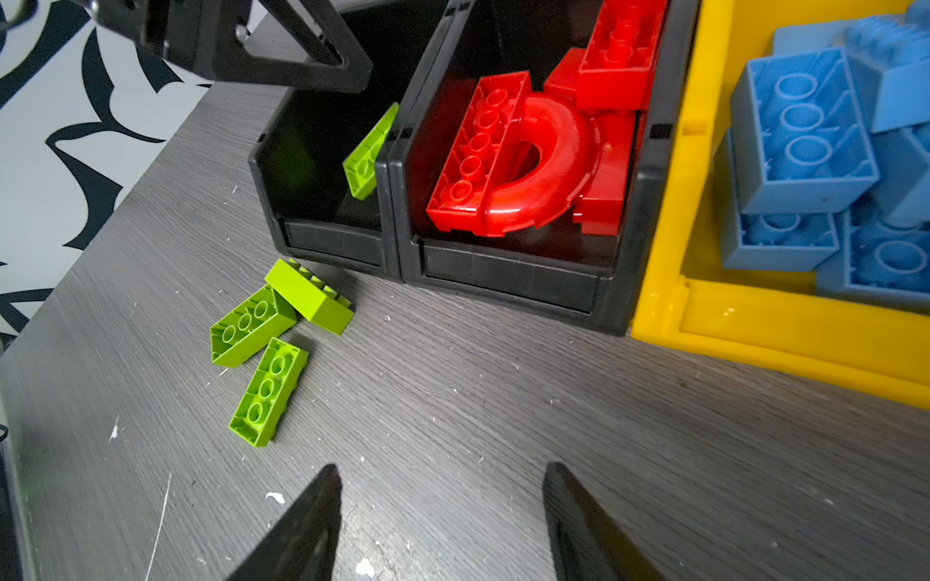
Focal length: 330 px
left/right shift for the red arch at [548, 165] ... 5.5 cm to the right
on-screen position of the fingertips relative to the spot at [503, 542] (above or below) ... above
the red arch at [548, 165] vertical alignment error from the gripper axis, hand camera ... 6.6 cm up
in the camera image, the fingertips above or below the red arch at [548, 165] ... below
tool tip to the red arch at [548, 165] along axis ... 11.7 cm
